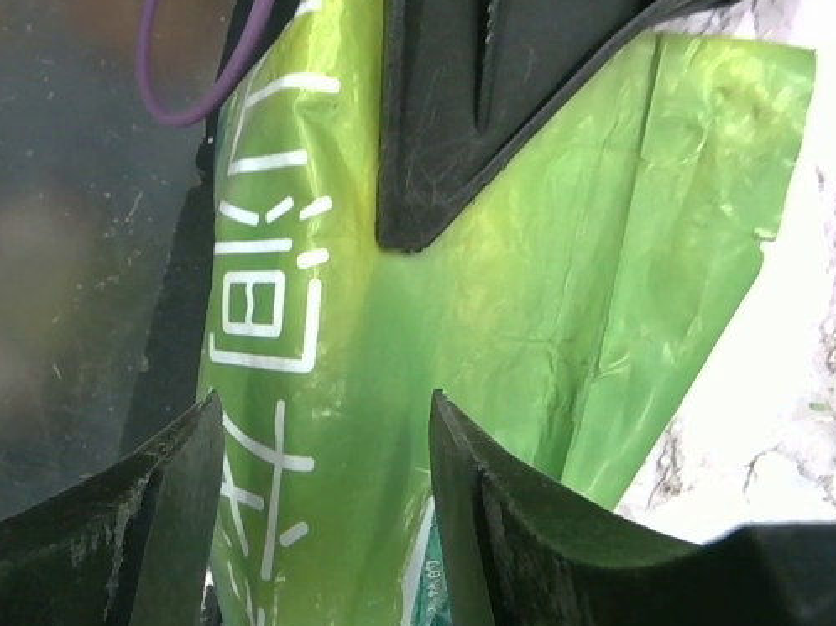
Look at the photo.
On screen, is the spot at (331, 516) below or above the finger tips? Below.
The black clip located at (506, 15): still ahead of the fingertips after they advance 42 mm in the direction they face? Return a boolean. True
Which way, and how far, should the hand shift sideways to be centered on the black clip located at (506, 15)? 42 mm to the right.
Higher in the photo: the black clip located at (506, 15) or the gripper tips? The black clip located at (506, 15).
